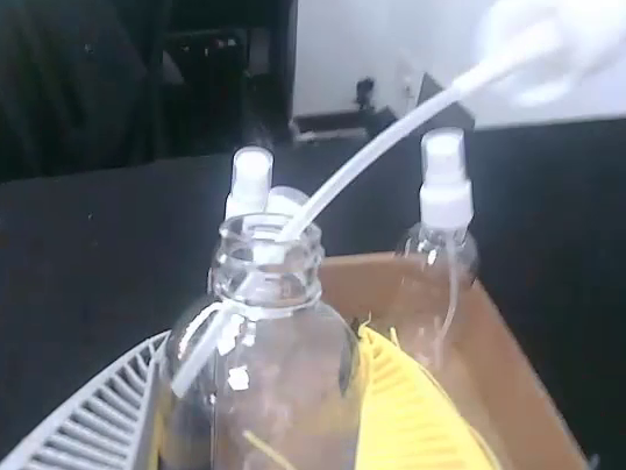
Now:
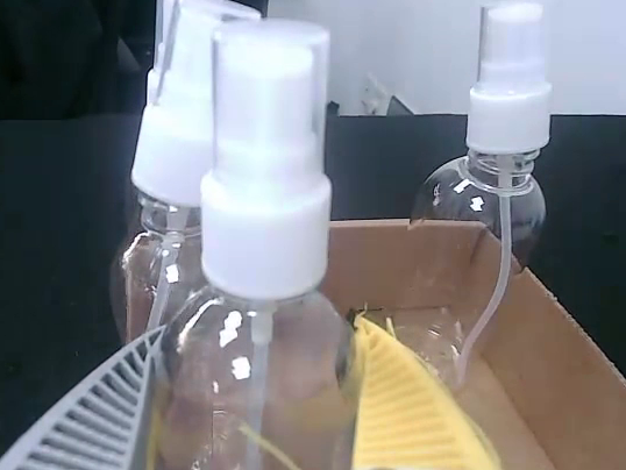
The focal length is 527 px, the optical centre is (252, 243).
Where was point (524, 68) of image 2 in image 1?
[450, 178]
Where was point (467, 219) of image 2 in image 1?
[430, 263]
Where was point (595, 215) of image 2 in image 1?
[578, 218]
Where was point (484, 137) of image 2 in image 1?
[431, 218]
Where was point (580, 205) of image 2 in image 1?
[566, 208]
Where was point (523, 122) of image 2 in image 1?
[454, 210]
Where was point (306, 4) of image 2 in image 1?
out of view
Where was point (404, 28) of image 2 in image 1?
[433, 7]
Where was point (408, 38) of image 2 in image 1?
[438, 17]
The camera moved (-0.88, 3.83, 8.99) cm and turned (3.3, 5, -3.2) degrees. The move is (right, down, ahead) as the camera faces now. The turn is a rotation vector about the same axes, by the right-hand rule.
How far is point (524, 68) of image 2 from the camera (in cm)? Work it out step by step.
Match in image 1: (450, 178)
Lens distortion: small
With the camera's turn undone = (450, 178) rotated by (-3.3, -5, 3.2) degrees = (401, 220)
Shift in y = 220 - 68 = 152 px
Pixels from centre = 220 - 243 = -23 px
Depth = (focal length * move down - pixels from centre * move ahead) / shift = (527 * 3.83 - (-23) * 8.99) / 152 = (2018.41 - (-206.77)) / 152 = 2225.18 / 152 = 14.6 cm
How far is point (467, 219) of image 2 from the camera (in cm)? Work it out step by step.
Match in image 1: (430, 263)
Lens distortion: small
With the camera's turn undone = (430, 263) rotated by (-3.3, -5, 3.2) degrees = (379, 301)
Shift in x = 379 - 467 = -88 px
Pixels from centre = 379 - 252 = 127 px
Depth = (focal length * move right - pixels from centre * move ahead) / shift = (527 * (-0.88) - 127 * 8.99) / (-88) = (-463.76 - 1141.73) / (-88) = -1605.49 / (-88) = 18.2 cm
